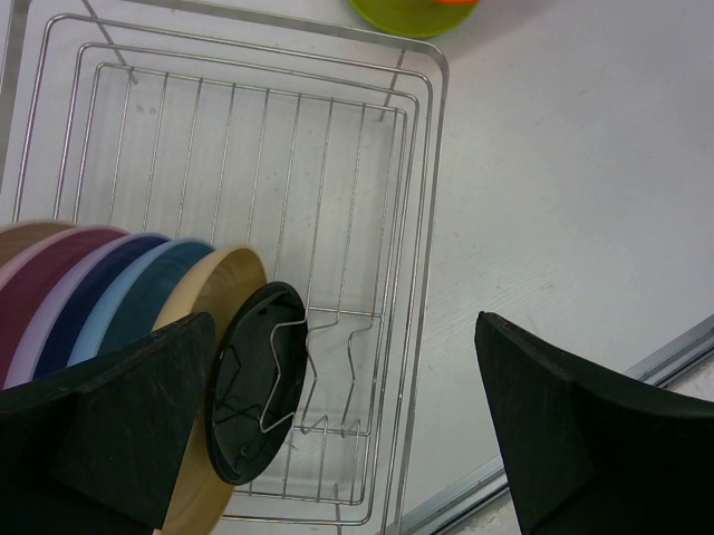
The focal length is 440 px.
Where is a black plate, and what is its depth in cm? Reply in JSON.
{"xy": [243, 376], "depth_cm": 29.0}
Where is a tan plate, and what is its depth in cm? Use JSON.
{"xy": [227, 278], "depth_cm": 27.5}
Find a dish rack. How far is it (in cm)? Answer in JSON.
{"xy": [224, 125], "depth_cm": 40.4}
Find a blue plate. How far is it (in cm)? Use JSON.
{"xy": [123, 317], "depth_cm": 21.6}
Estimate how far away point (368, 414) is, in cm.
41.1
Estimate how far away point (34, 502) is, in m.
0.070
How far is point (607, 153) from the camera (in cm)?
44.7
